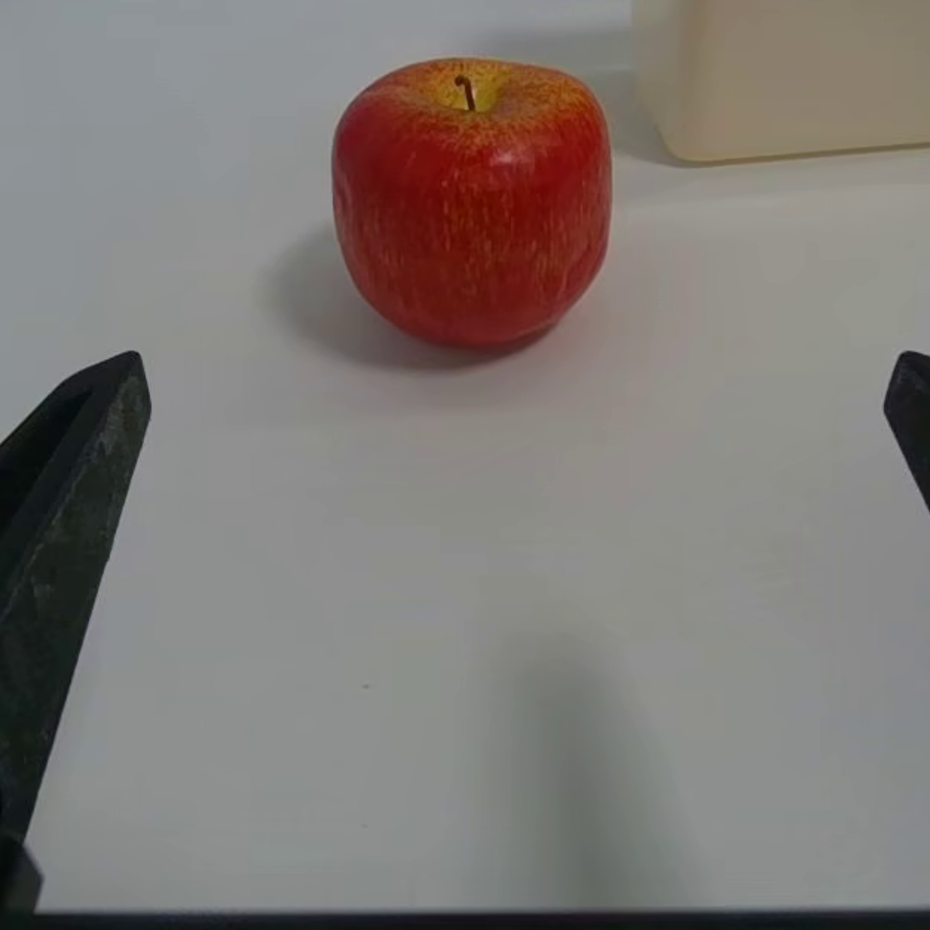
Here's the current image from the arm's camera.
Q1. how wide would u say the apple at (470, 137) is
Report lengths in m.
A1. Around 0.071 m

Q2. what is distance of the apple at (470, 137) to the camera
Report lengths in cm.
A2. Around 22.8 cm

